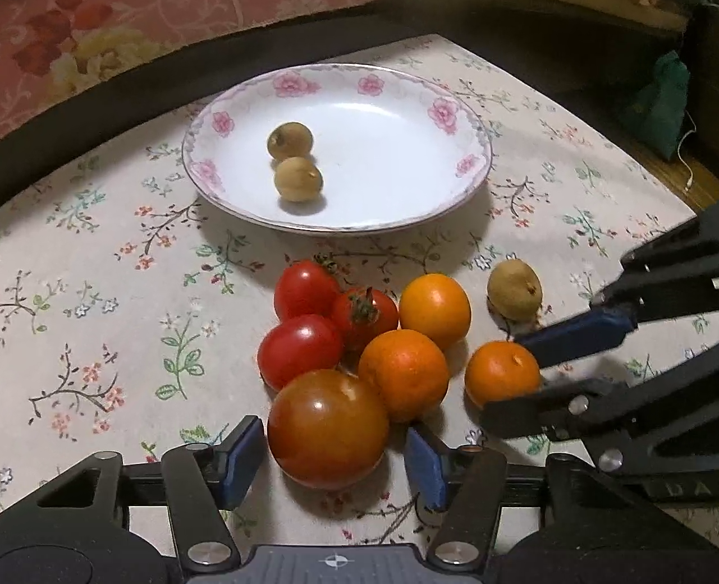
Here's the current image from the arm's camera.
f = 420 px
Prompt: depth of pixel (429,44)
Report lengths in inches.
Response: Looks like 14.7 in.

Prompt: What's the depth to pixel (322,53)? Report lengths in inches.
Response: I'd estimate 13.1 in.

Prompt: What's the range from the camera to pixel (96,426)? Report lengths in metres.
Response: It's 0.149 m away.

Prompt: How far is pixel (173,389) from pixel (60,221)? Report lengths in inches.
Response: About 6.2 in.

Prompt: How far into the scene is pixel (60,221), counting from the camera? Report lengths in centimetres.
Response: The depth is 22.2 cm.

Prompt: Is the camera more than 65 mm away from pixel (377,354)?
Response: yep

